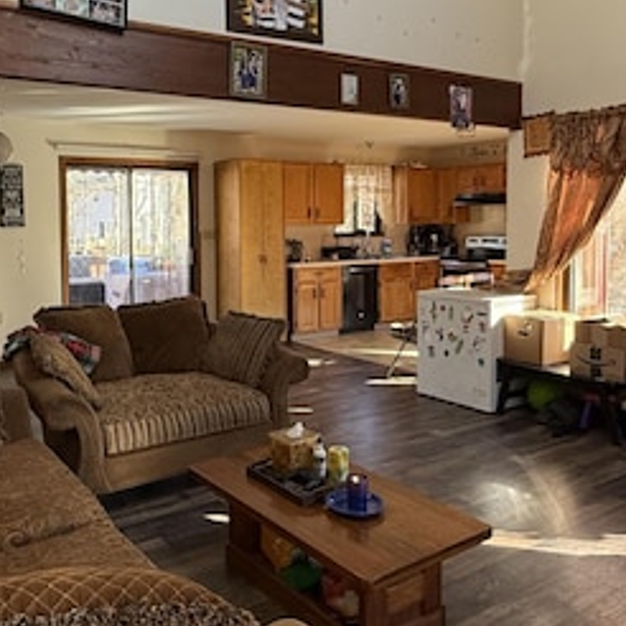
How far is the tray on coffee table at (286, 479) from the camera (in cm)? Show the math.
Endpoints: (246, 471), (334, 490)
Physical span: about 33.1 cm
Span in the image = sqrt((334 - 246)^2 + (490 - 471)^2) = 90 px
Focal length: about 680 px
Depth = focal length * physical span / span in the image = 680 * 33.1 / 90 = 250.1 cm
